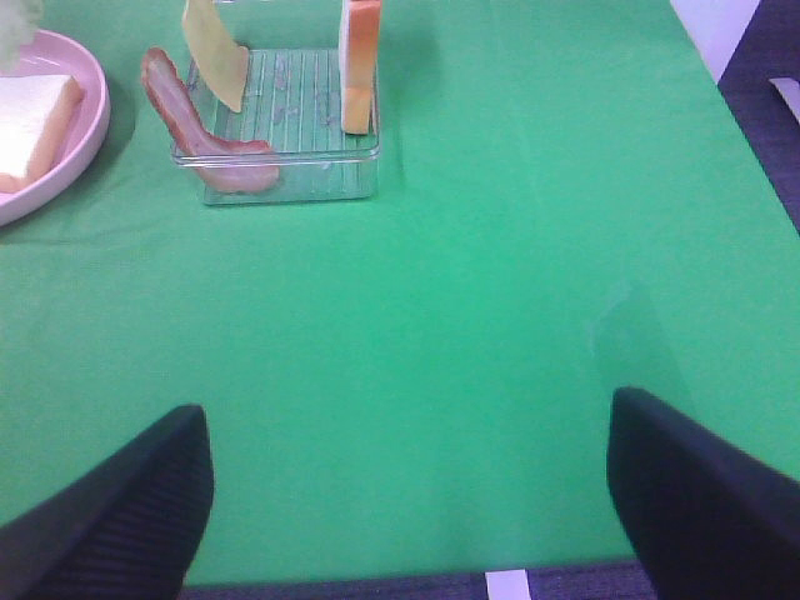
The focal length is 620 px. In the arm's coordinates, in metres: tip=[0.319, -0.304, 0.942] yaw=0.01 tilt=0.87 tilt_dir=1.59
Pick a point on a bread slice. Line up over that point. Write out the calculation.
Bread slice: pixel (359, 28)
Spot straight below the gripper: (393, 552)
Gap right in the picture ≈ -0.020 m
Gap up in the picture ≈ 0.295 m
Picture right, in the arm's axes = (cos(yaw), sin(yaw)) = (cos(0.01), sin(0.01)) = (1.000, 0.010)
Picture up, in the arm's axes = (-sin(yaw), cos(yaw)) = (-0.010, 1.000)
Move = gap right × picture right + gap up × picture up = -0.020 × (1.000, 0.010) + 0.295 × (-0.010, 1.000) = (-0.023, 0.295) m
New position = tip + move = (0.319, -0.304) + (-0.023, 0.295) = (0.296, -0.009) m
Length of the move = √((-0.023)² + 0.295²) = 0.296 m
Lined up before moving (within 0.02 m)? 0.296 ≥ 0.02, so no
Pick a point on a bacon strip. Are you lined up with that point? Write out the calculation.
Bacon strip: pixel (168, 93)
Spot straight below the gripper: (393, 552)
Gap right in the picture ≈ -0.138 m
Gap up in the picture ≈ 0.258 m
Picture right, in the arm's axes = (cos(yaw), sin(yaw)) = (cos(0.01), sin(0.01)) = (1.000, 0.010)
Picture up, in the arm's axes = (-sin(yaw), cos(yaw)) = (-0.010, 1.000)
Move = gap right × picture right + gap up × picture up = -0.138 × (1.000, 0.010) + 0.258 × (-0.010, 1.000) = (-0.141, 0.257) m
New position = tip + move = (0.319, -0.304) + (-0.141, 0.257) = (0.178, -0.047) m
Length of the move = √((-0.141)² + 0.257²) = 0.293 m
Lined up (within 0.02 m)? 0.293 ≥ 0.02, so no
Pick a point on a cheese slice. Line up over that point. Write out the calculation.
Cheese slice: pixel (220, 59)
Spot straight below the gripper: (393, 552)
Gap right in the picture ≈ -0.130 m
Gap up in the picture ≈ 0.346 m
Picture right, in the arm's axes = (cos(yaw), sin(yaw)) = (cos(0.01), sin(0.01)) = (1.000, 0.010)
Picture up, in the arm's axes = (-sin(yaw), cos(yaw)) = (-0.010, 1.000)
Move = gap right × picture right + gap up × picture up = -0.130 × (1.000, 0.010) + 0.346 × (-0.010, 1.000) = (-0.133, 0.345) m
New position = tip + move = (0.319, -0.304) + (-0.133, 0.345) = (0.186, 0.041) m
Length of the move = √((-0.133)² + 0.345²) = 0.370 m
Lined up before moving (within 0.02 m)? 0.370 ≥ 0.02, so no
